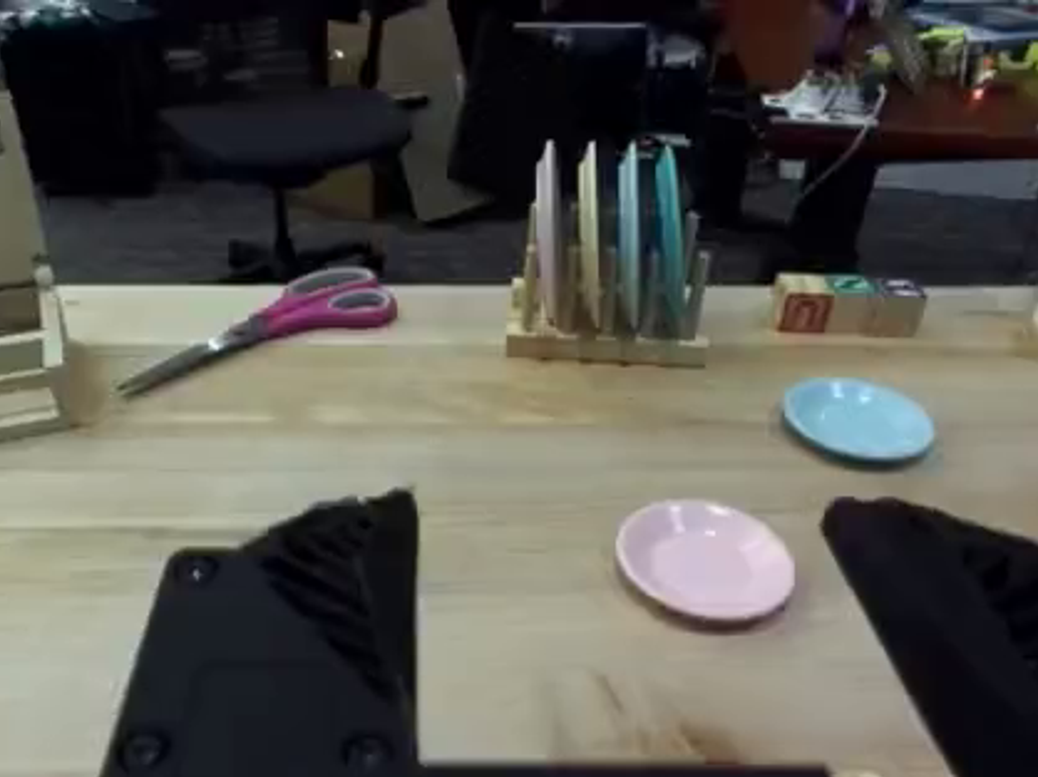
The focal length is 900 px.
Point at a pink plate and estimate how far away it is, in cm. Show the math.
Position in the image: (706, 559)
Edge pixels: (615, 539), (794, 584)
Span in the image = √((794 - 615)² + (584 - 539)²) = 185 px
Real span ≈ 7.9 cm
Depth = focal length × real span / span in the image = 900 × 7.9 / 185 = 38.4 cm
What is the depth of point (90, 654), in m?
0.38
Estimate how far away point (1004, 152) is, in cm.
128.8
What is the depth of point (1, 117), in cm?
52.2
